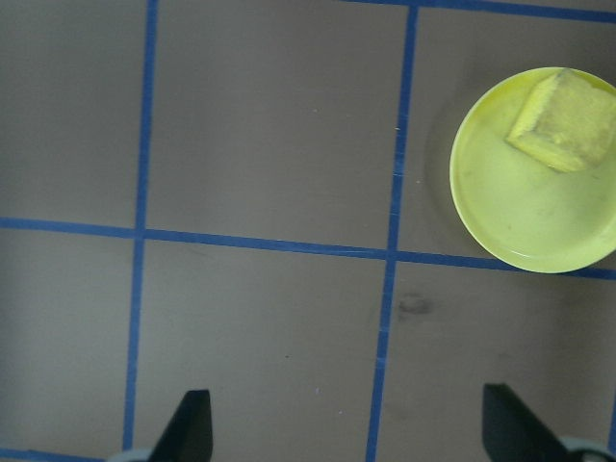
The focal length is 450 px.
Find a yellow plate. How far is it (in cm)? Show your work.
Pixel: (546, 220)
Edges: (481, 98), (588, 263)
Size in the image = √((588 - 481)² + (263 - 98)²) = 197 px
Real size ≈ 18.4 cm
Depth = focal length × real size / size in the image = 450 × 18.4 / 197 = 42.0 cm
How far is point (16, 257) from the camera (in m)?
0.44
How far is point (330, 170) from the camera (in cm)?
42.7
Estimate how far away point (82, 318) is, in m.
0.44
